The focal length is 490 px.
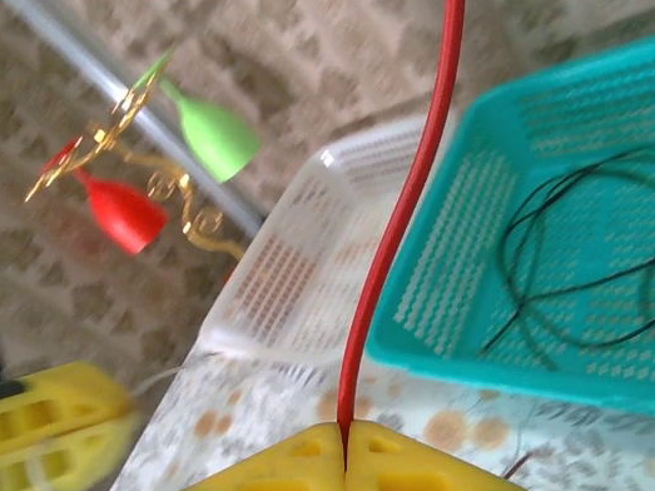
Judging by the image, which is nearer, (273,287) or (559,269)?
(559,269)

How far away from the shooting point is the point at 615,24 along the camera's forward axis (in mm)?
499

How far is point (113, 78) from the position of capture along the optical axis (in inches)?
32.59

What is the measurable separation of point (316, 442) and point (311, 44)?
25.96 inches

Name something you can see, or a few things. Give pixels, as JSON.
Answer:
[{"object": "cable", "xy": [406, 213]}]

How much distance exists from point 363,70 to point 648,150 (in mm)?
357

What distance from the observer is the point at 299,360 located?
451 millimetres

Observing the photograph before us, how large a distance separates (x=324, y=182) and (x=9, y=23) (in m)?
0.537

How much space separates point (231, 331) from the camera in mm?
613

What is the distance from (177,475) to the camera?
2.026 ft

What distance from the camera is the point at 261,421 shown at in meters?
0.587

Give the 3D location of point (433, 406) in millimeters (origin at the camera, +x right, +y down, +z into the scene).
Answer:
(100, 151, 452)

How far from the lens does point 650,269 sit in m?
0.402

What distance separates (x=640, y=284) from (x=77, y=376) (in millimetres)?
416

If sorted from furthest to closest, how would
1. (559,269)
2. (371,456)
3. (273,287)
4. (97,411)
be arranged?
(273,287) > (559,269) > (97,411) > (371,456)

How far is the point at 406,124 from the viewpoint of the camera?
62.7 centimetres

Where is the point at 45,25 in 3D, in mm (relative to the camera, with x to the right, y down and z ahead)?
(-439, -342, 776)

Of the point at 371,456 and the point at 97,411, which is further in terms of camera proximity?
the point at 97,411
